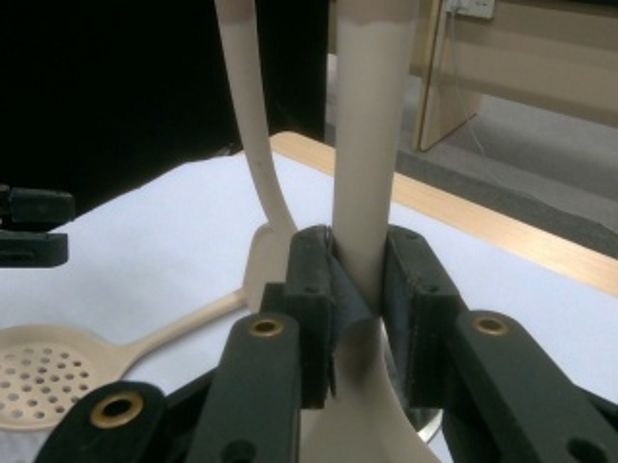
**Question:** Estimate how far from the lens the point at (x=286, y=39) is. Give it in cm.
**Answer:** 123.3 cm

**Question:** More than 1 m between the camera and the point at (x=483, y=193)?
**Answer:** yep

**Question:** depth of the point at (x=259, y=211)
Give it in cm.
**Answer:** 50.9 cm

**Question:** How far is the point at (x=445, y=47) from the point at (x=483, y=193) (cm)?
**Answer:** 56.6 cm

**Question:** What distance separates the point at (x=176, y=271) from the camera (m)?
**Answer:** 0.433 m

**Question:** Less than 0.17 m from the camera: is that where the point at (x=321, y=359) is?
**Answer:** yep

